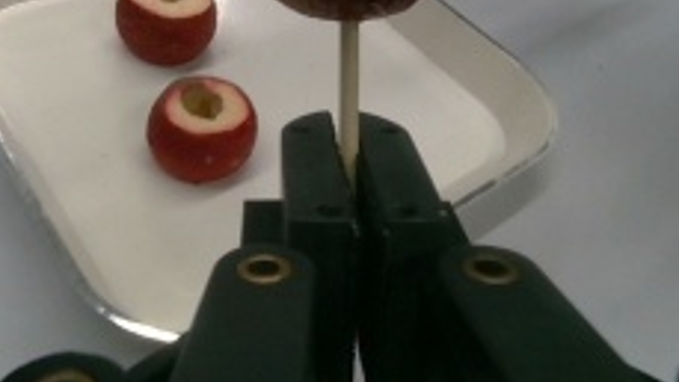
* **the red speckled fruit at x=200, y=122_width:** 2.8 cm.
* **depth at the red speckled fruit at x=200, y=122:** 16.4 cm.
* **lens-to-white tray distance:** 21.4 cm.
